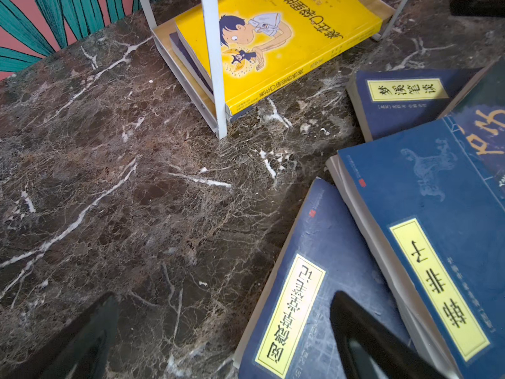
**Question:** From the camera's view, which of the two is not the leftmost: the blue book at x=325, y=263 or the yellow label at x=460, y=323?
**Answer:** the yellow label

**Question:** From the camera's view, which way, left or right, would the yellow label at x=460, y=323 need to slide to meet the gripper?
**Answer:** left

**Question:** When rendering a z-buffer whose values increase with distance from the camera, which has the larger value, the yellow book at x=283, y=32 or the yellow label at x=460, y=323?
**Answer:** the yellow book

**Question:** To bring the blue book at x=325, y=263 within the gripper's grasp, should the gripper travel toward the camera image's left side?
**Answer:** no

